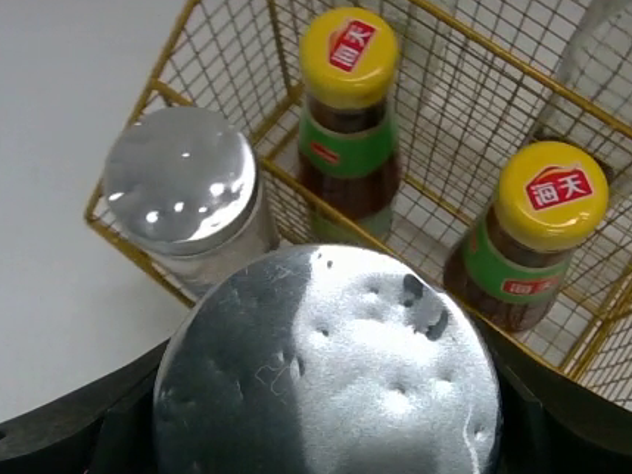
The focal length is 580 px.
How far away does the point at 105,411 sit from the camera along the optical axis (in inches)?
3.40

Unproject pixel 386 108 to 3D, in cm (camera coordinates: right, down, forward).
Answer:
(2.6, -4.7, 21.3)

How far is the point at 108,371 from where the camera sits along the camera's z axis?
395 mm

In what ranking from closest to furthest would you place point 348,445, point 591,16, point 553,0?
point 348,445 < point 591,16 < point 553,0

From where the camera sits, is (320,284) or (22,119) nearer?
(320,284)

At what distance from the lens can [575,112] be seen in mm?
212

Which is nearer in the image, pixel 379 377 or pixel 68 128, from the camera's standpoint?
pixel 379 377

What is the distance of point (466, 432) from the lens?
0.089m

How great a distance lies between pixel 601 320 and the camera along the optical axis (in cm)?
36.6

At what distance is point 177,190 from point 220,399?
14.1 centimetres

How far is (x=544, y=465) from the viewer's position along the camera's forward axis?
7.5cm

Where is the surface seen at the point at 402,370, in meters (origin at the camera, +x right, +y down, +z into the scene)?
(0.014, 0.022, 0.094)

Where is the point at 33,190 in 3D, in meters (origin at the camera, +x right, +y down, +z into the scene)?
(-0.205, -0.033, 0.439)

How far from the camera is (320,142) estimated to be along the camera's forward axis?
0.739ft

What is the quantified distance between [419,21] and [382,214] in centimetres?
8.8

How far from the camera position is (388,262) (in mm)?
101

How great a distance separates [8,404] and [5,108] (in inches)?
8.71

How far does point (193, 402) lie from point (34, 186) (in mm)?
399

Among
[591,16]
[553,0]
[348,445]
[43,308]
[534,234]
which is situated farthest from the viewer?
[553,0]

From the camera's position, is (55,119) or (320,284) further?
(55,119)

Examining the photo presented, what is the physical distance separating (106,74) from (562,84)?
366mm

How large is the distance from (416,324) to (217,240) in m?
0.136

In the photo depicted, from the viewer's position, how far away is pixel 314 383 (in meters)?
0.094
